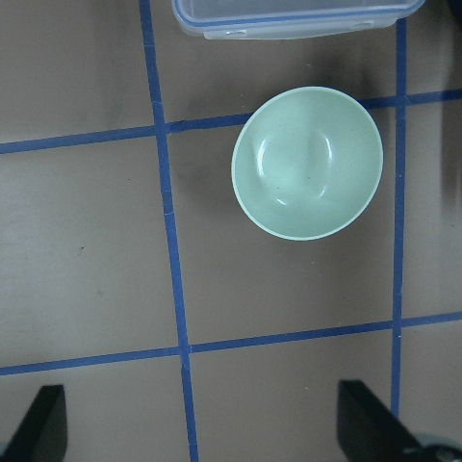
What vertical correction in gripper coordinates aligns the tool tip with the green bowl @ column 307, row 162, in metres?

Move 0.094 metres up.

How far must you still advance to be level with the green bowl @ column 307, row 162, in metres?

The green bowl @ column 307, row 162 is 0.297 metres ahead.

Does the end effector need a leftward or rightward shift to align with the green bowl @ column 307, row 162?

Right.

